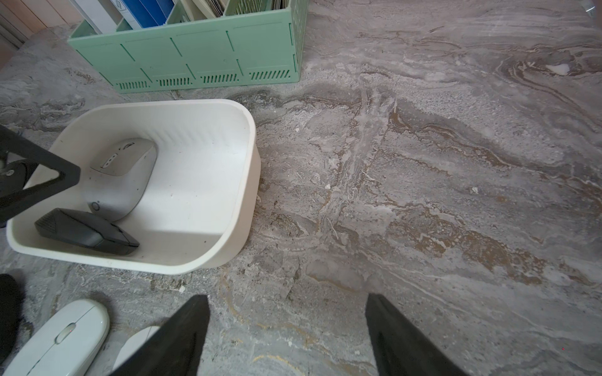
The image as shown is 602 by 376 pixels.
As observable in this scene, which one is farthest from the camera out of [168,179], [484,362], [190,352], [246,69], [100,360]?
[246,69]

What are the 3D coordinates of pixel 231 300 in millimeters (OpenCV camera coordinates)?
(-56, 105, 205)

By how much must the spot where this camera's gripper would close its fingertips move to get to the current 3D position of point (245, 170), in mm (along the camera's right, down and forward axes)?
(-39, -63, 89)

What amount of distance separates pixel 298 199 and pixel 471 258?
167mm

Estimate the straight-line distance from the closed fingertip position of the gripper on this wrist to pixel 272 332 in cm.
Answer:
11.9

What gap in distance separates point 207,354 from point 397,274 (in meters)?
0.185

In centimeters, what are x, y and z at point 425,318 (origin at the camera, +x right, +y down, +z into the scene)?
(11.4, 10.3, 17.4)

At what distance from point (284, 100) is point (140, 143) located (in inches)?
7.97

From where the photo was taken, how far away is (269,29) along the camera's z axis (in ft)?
0.832

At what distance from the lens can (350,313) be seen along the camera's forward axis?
0.606ft

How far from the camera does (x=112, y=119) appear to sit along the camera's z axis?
27.1 cm

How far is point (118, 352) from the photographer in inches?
8.04

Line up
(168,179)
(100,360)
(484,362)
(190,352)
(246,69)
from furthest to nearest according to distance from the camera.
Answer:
(246,69) > (168,179) > (100,360) > (484,362) > (190,352)

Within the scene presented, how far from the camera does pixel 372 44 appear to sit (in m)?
0.321

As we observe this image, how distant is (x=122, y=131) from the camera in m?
0.284

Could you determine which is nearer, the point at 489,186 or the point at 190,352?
the point at 190,352

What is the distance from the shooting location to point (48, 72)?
1.542 ft

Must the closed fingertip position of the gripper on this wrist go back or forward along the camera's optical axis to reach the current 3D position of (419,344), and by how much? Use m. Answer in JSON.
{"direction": "back", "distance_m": 0.032}

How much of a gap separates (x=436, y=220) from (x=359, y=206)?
72 millimetres

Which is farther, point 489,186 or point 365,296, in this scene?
point 489,186

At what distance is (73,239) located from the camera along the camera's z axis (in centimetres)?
19.7

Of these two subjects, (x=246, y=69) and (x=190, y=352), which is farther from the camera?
(x=246, y=69)

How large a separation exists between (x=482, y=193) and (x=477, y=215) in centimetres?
2.3

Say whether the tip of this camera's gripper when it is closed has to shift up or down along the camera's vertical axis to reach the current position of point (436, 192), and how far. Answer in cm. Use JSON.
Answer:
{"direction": "up", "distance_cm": 4.4}

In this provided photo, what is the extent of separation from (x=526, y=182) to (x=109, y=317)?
439 millimetres

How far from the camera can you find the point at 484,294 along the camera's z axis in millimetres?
175

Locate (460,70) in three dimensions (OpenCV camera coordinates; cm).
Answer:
(22.3, -14.0, 27.2)
